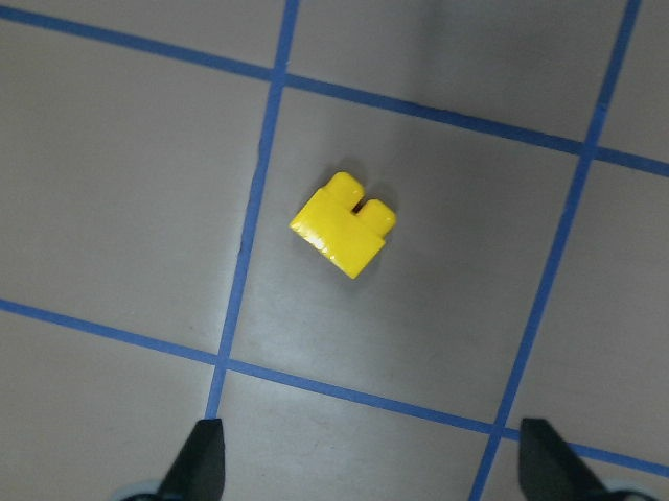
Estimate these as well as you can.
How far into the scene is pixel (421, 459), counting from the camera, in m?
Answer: About 0.420 m
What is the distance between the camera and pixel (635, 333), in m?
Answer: About 0.391 m
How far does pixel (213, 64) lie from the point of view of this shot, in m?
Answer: About 0.364 m
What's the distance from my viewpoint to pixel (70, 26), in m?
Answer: About 0.364 m
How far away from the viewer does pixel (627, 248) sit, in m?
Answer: About 0.378 m
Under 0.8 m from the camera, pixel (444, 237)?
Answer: Yes
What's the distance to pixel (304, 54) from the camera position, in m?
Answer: About 0.361 m
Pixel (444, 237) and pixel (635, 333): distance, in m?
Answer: About 0.174 m
